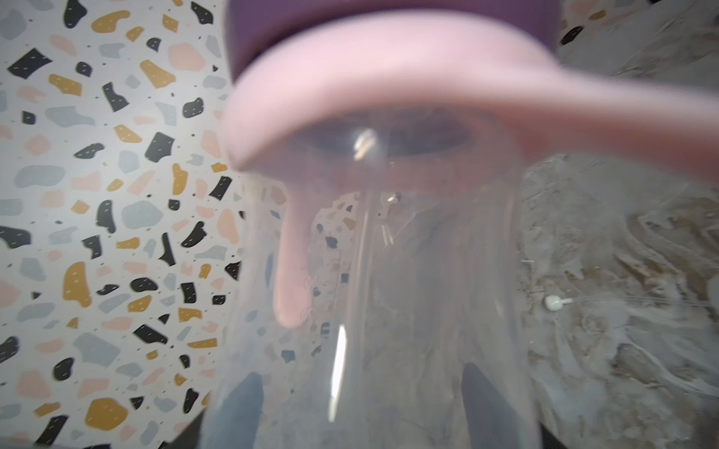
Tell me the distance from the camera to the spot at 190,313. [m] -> 0.530 meters
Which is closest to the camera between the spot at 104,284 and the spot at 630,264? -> the spot at 630,264
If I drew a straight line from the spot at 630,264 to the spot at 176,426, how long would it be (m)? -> 0.812 meters
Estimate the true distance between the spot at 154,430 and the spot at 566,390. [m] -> 0.714 meters
